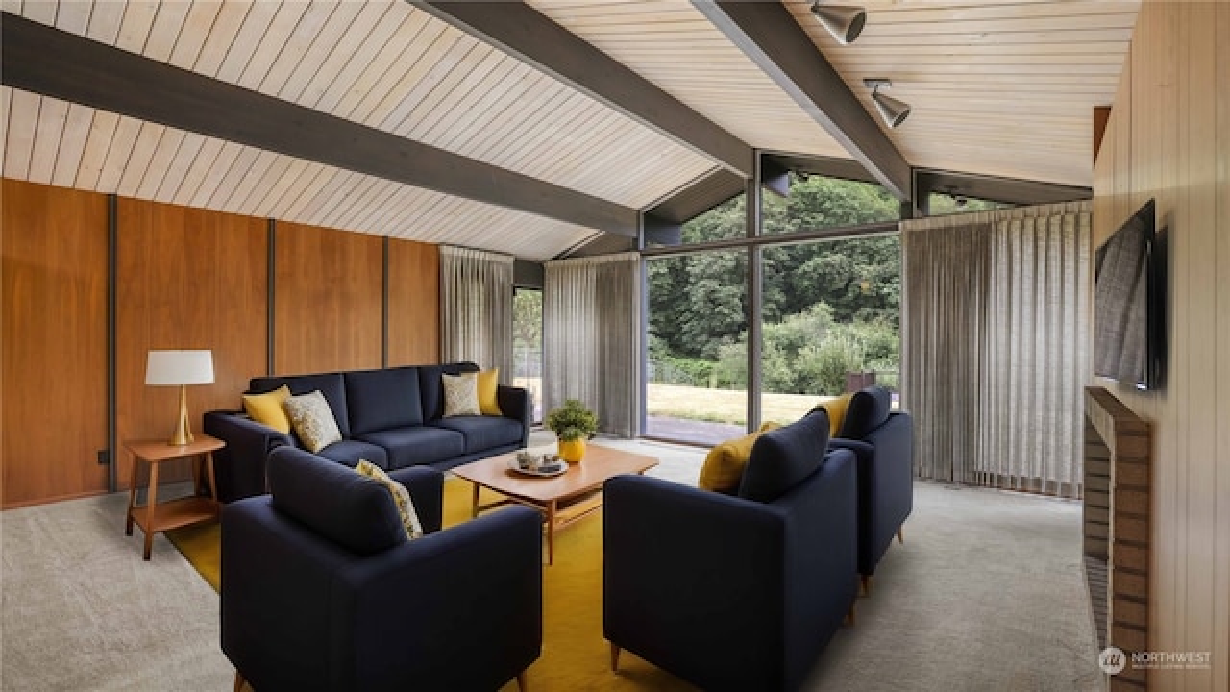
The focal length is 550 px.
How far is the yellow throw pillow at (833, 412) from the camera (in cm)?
285.5
